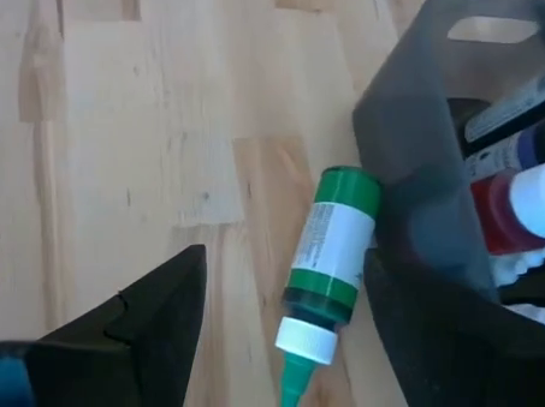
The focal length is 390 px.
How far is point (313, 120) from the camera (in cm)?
24.3
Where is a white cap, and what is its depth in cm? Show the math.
Position in the image: (304, 340)
Endpoints: (278, 330), (333, 350)
Apparent size = √((333 - 278)² + (350 - 330)²) = 59 px
Actual size ≈ 2.7 cm
Depth = focal length × actual size / apparent size = 390 × 2.7 / 59 = 17.8 cm
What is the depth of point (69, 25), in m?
0.221
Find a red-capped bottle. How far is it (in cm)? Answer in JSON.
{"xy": [540, 204], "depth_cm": 14.1}
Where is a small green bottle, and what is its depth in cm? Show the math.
Position in the image: (337, 234)
Endpoints: (288, 278), (356, 297)
Apparent size = √((356 - 288)² + (297 - 278)²) = 71 px
Actual size ≈ 3.3 cm
Depth = focal length × actual size / apparent size = 390 × 3.3 / 71 = 18.1 cm
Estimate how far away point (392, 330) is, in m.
0.090
